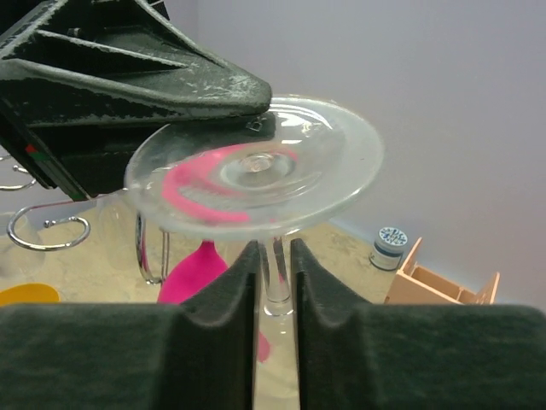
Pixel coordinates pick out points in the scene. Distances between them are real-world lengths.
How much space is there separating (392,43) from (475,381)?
2.215 ft

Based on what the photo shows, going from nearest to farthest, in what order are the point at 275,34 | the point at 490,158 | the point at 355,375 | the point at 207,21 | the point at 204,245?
the point at 355,375 < the point at 204,245 < the point at 490,158 < the point at 275,34 < the point at 207,21

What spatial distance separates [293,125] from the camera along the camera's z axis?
0.307ft

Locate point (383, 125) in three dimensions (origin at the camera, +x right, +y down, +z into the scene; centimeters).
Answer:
(21.0, -16.8, 67.1)

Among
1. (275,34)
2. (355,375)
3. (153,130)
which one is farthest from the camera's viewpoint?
(275,34)

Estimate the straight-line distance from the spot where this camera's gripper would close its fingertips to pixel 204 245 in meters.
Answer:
0.157

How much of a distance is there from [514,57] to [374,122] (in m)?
0.249

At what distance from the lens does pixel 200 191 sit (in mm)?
84

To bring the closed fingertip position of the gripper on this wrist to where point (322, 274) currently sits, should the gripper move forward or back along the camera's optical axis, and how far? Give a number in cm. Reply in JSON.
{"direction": "back", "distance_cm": 4.9}

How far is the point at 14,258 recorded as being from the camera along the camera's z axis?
1.640 feet

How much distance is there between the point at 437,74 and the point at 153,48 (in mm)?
582

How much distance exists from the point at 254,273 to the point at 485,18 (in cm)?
60.1

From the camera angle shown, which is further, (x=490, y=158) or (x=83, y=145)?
(x=490, y=158)

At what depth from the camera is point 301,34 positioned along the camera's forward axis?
27.38 inches

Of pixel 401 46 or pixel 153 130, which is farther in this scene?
pixel 401 46

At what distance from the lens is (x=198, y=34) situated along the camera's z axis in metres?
0.861

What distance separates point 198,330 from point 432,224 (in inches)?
28.76

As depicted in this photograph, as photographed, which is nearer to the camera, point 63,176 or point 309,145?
point 309,145

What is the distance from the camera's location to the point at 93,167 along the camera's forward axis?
119 millimetres

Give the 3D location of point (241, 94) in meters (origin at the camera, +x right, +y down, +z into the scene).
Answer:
(-0.011, -0.035, 0.102)

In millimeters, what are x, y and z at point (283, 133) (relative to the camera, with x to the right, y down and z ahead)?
(1, -21, 93)

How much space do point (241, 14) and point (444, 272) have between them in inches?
28.96

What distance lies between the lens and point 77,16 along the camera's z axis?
121mm

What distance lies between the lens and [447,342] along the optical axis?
3.3 centimetres

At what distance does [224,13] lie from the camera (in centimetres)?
78.5

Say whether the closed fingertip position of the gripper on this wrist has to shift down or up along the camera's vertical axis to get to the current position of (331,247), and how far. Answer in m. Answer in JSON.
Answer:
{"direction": "down", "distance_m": 0.068}

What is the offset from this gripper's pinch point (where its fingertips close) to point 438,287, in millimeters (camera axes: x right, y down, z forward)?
(286, 123, 444)
